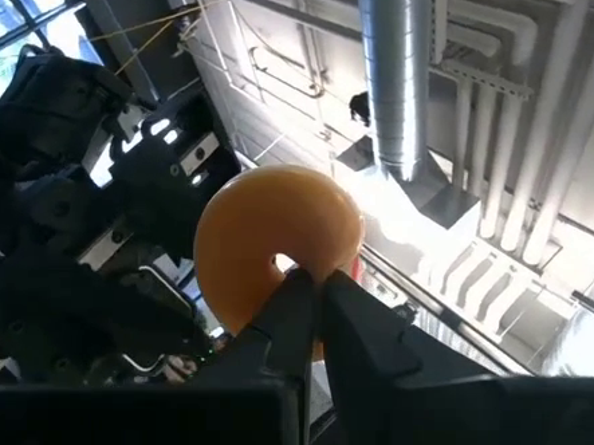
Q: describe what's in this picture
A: A tilted wrist-camera view shows black gripper fingers against a rounded orange item, dark robot-like machinery on the left, and a white ceiling with pipes and a silver duct.
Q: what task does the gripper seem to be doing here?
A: It seems to be holding or handling a smooth, rounded orange object.
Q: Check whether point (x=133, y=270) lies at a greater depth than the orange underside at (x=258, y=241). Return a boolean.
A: true
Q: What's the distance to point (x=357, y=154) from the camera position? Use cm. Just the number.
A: 348
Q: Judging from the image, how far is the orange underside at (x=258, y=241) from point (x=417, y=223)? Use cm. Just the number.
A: 319
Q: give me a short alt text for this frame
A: A rounded orange object at dark gripper fingers, with ceiling pipes and a shiny metal duct behind it.
